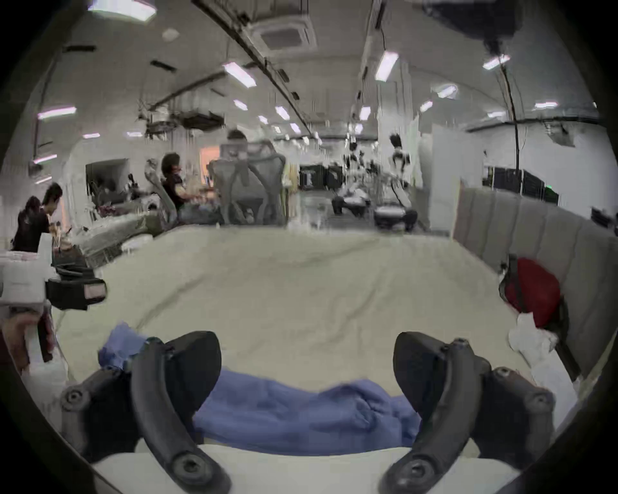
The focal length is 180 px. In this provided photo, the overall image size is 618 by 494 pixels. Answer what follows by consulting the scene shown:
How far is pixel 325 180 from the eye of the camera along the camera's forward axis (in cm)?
655.6

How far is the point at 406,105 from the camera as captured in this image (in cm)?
395.9

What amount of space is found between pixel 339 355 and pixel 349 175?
361.7 cm

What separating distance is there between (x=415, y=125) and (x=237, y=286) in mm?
3953

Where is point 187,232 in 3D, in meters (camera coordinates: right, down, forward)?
(-0.841, -0.106, 1.087)

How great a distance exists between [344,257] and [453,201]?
2.842 meters

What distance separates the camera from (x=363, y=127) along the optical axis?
5.982 m

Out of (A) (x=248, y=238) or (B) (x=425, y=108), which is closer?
(A) (x=248, y=238)

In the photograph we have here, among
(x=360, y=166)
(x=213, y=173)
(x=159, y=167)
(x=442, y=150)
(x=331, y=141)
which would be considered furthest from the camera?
(x=331, y=141)

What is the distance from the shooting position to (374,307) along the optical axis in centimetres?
44.2

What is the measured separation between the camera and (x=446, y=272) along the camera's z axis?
0.576 m

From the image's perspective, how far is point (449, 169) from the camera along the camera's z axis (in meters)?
2.173

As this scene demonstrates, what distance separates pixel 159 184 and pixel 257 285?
60.99 inches

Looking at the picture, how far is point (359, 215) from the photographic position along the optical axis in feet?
11.768

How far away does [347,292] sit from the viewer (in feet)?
1.674

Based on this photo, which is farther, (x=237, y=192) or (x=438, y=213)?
(x=438, y=213)

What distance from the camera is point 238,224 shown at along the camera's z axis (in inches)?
50.49

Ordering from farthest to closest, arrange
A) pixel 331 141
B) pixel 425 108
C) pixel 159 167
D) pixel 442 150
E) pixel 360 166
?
pixel 331 141 → pixel 425 108 → pixel 360 166 → pixel 442 150 → pixel 159 167

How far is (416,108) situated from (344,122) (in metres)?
2.929

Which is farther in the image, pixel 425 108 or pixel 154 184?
pixel 425 108

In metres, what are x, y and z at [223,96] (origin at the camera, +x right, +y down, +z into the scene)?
(-3.284, -5.805, 4.971)

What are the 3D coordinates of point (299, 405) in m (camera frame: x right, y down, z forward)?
(-0.014, 0.241, 0.210)

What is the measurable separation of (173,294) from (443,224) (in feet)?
11.171
